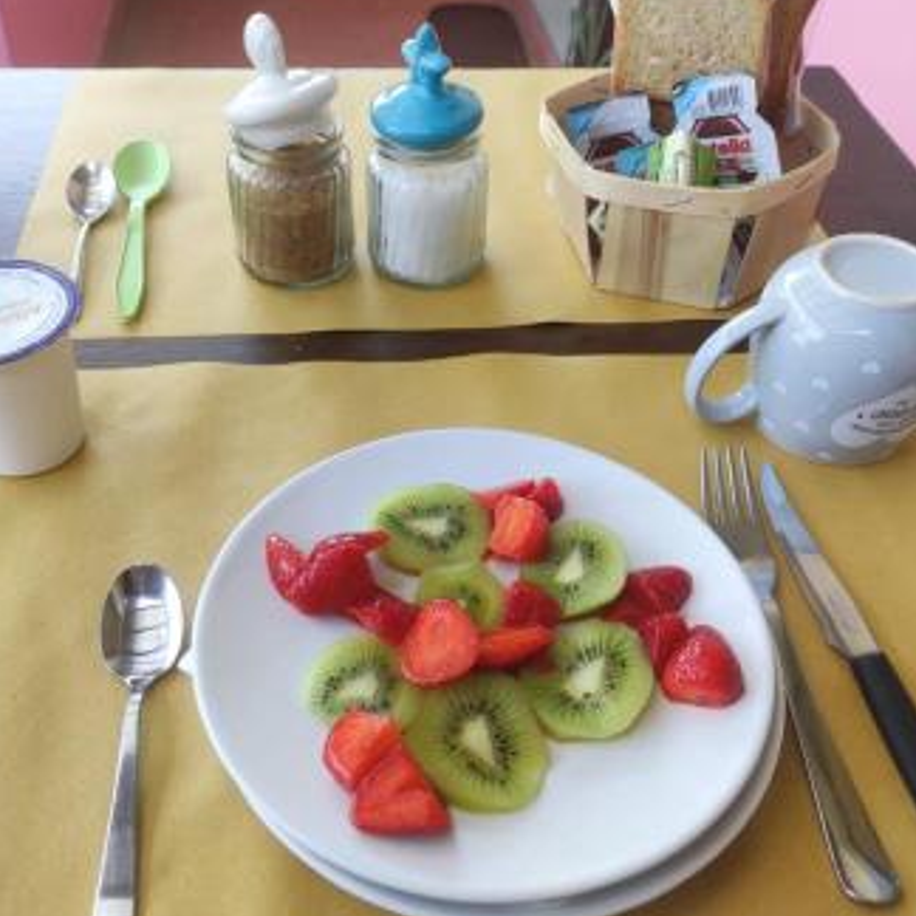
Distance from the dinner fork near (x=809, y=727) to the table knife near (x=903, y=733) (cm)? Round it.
Roughly 3 cm.
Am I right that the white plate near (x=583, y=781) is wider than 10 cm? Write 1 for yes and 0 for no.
1
